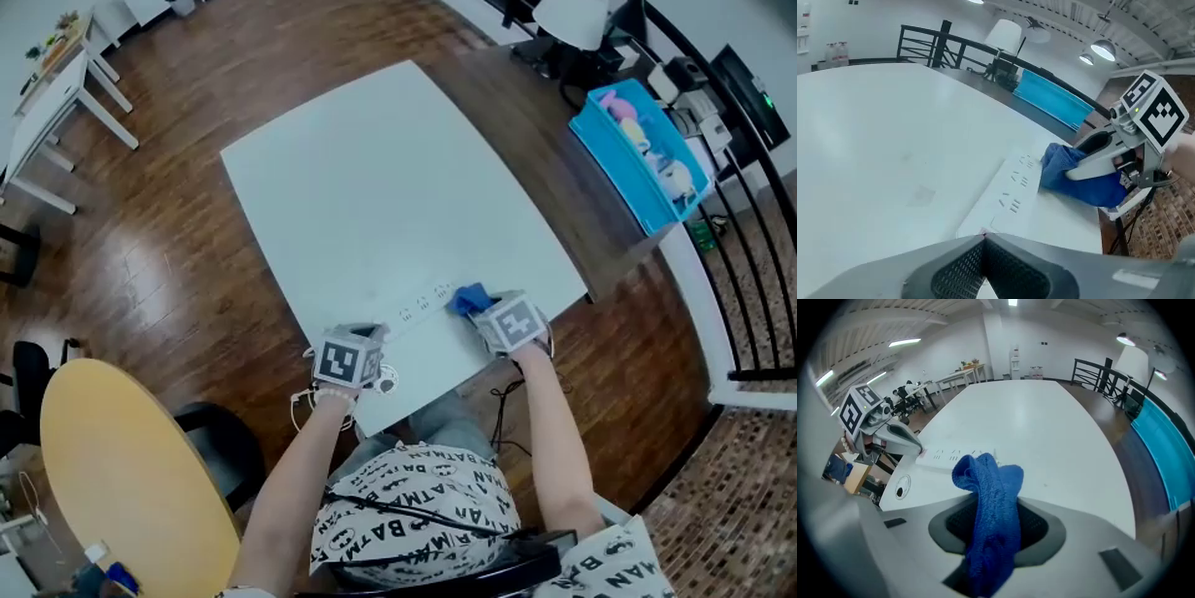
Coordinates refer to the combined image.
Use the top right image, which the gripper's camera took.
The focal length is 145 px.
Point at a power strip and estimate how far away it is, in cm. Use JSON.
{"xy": [1006, 195], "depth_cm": 15.4}
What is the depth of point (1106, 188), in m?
0.176
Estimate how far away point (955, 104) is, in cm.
35.3
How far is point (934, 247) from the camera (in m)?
0.077
